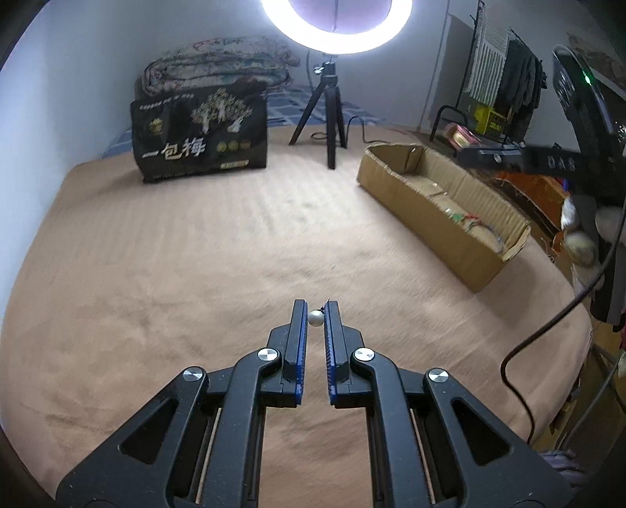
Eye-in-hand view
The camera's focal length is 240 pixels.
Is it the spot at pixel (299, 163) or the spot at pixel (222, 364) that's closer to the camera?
the spot at pixel (222, 364)

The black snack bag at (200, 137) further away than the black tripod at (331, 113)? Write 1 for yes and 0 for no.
0

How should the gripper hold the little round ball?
Pinch it gently between the centres of both fingertips so it doesn't slip out and roll away.

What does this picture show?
A black gripper with a small pale ball at its fingertips above a tan cloth, with a cardboard box, a black package and a glowing ring light beyond.

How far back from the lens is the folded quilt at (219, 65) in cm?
77.4 cm

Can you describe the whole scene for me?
A black two-jawed gripper reaches over a surface covered in tan cloth, with a small pale ball at its tips. Further back are a black package with tree artwork, a lit ring light on a tripod, and an open cardboard box. Behind them are a folded patterned quilt and clothes hanging on a rack, and another dark device is at the right edge.

